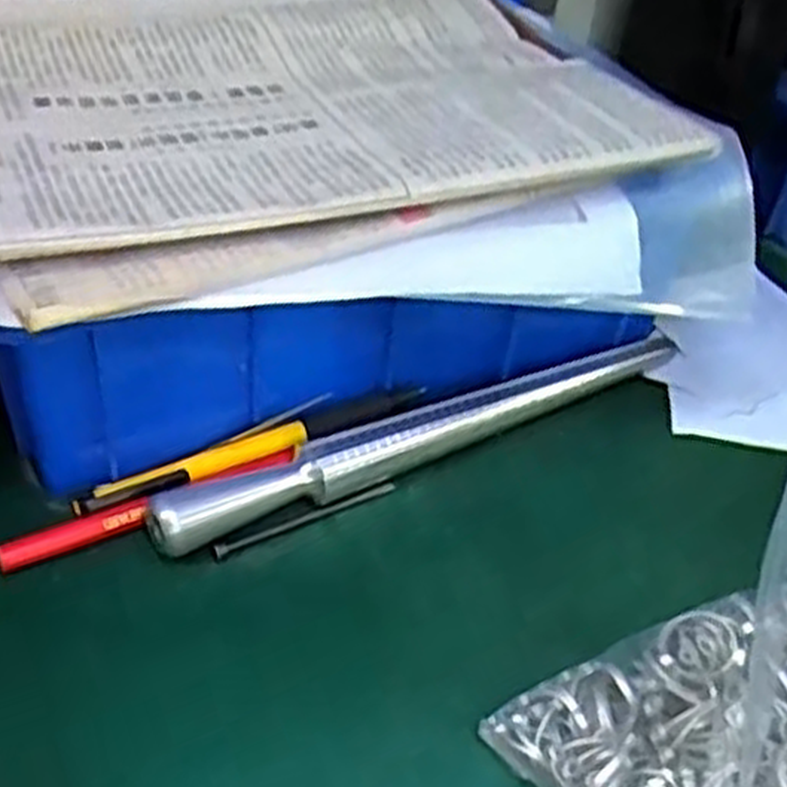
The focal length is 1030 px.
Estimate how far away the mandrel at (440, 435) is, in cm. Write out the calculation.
Edges: (150, 532), (669, 353)
Physical size ≈ 20.9 cm
Apparent size = sqrt((669 - 150)^2 + (532 - 353)^2) = 549 px
Depth = focal length * physical size / apparent size = 1030 * 20.9 / 549 = 39.2 cm
